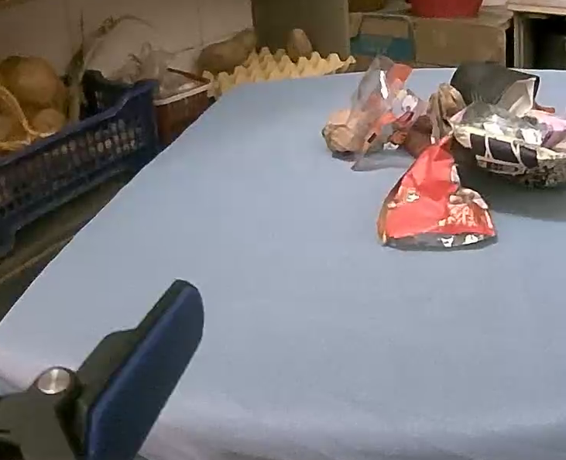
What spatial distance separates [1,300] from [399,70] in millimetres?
517

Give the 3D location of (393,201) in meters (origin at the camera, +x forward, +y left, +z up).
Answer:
(0.325, -0.077, 0.019)

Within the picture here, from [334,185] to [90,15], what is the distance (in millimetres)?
626

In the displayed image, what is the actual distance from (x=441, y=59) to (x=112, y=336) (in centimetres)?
93.0

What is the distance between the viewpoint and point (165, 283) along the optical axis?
1.077ft

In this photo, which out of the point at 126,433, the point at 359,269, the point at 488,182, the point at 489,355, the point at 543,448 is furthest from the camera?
the point at 488,182

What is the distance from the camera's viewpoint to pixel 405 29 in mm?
901

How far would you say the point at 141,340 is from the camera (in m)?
0.093

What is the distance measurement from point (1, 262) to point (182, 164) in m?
0.266

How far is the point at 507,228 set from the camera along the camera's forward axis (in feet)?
1.016

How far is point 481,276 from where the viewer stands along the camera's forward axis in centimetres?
27.6

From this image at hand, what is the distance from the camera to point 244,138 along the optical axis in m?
0.533

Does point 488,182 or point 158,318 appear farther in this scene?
point 488,182

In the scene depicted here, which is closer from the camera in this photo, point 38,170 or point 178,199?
point 178,199

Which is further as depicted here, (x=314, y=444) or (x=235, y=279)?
(x=235, y=279)

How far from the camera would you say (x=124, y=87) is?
682 mm

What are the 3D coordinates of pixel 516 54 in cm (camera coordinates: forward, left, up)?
(88.3, -49.6, 37.1)

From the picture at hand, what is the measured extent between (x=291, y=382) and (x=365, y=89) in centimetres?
29.7

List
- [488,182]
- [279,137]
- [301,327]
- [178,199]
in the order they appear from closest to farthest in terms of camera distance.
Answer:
[301,327]
[488,182]
[178,199]
[279,137]

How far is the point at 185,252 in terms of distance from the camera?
1.165ft

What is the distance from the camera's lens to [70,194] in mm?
582

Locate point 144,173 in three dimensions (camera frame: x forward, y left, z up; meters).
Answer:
(0.494, 0.149, 0.055)

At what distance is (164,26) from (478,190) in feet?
2.545
